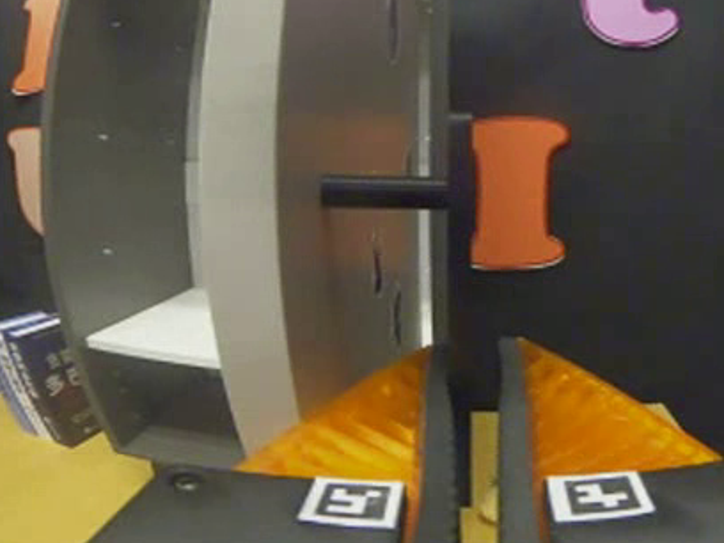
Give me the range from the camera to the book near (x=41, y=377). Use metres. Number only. 0.739
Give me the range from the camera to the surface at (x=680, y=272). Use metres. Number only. 0.899
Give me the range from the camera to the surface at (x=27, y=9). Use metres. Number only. 1.096
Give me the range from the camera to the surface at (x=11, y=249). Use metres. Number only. 1.208
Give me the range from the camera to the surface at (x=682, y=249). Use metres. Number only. 0.891
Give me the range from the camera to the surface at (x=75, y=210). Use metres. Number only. 0.569
